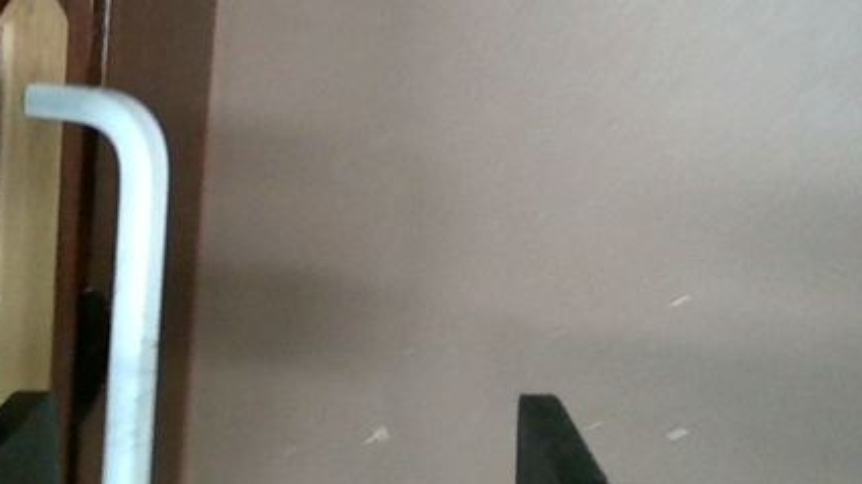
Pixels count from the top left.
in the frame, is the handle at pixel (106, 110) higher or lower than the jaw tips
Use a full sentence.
The handle at pixel (106, 110) is higher in the frame.
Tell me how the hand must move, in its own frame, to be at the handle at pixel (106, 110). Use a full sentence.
Relative to the jaws and in their own frame, the handle at pixel (106, 110) is 41 millimetres to the left, 67 millimetres up and 17 millimetres forward.
